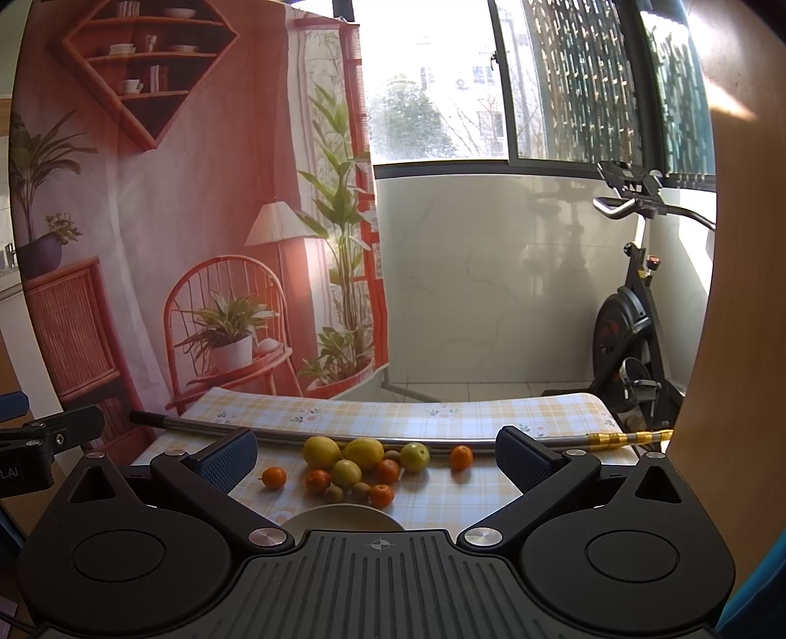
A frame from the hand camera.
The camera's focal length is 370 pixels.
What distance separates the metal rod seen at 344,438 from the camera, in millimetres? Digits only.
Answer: 614
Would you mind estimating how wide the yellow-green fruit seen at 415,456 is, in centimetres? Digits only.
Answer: 4.8
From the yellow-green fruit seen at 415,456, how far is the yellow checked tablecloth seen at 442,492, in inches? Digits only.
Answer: 2.8
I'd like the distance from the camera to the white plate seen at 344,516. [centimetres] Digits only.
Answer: 46.0
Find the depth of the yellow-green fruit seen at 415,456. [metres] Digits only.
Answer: 0.543
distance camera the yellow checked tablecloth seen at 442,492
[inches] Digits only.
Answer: 20.0
